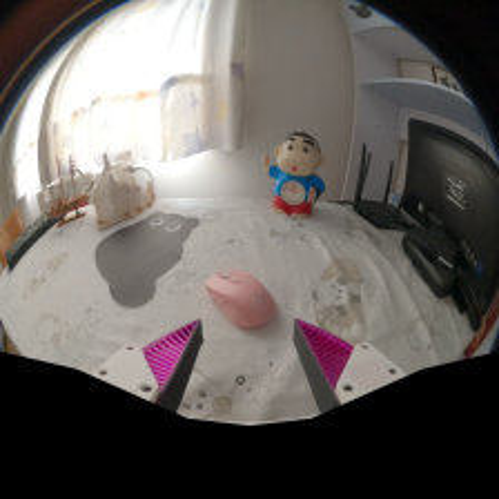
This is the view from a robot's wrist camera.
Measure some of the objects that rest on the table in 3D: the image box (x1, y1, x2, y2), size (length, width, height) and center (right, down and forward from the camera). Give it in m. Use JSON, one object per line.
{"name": "pink computer mouse", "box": [205, 270, 276, 327], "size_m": [0.097, 0.056, 0.033], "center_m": [-0.014, 0.066, 0.257]}

